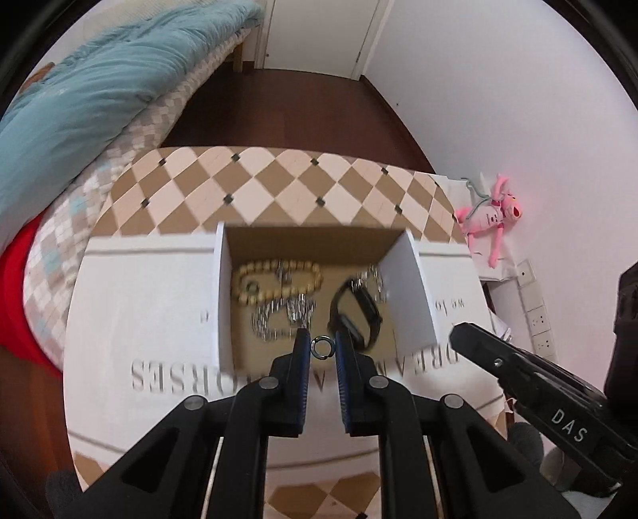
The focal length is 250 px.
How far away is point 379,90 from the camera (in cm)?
149.4

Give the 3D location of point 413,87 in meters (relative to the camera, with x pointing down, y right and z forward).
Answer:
(-1.122, 0.568, 1.103)

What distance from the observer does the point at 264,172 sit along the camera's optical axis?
32.2cm

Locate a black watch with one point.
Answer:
(355,315)

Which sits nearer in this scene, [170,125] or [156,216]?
[156,216]

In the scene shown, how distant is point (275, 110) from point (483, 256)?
1296 millimetres

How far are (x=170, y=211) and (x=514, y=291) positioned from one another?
100.8 centimetres

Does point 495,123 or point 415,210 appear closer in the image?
point 415,210

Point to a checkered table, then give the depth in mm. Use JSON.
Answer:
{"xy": [259, 180], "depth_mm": 314}

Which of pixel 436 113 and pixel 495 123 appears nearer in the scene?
pixel 495 123

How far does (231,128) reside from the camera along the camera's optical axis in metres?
1.039

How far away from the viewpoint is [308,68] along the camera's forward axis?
1584 mm

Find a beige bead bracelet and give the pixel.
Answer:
[275, 280]

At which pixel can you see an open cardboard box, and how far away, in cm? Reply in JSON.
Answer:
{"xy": [307, 244], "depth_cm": 23.6}

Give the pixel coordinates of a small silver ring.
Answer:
[322,346]

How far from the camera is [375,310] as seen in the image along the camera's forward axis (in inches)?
9.74

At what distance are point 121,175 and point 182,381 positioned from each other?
1.070ft

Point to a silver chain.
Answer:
(279, 315)

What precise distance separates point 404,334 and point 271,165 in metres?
0.287

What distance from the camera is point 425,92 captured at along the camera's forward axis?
1022 mm

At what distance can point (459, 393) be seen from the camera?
0.790ft

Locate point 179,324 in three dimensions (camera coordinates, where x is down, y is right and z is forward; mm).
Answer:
(53, -141, 211)

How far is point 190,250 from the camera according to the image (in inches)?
9.77
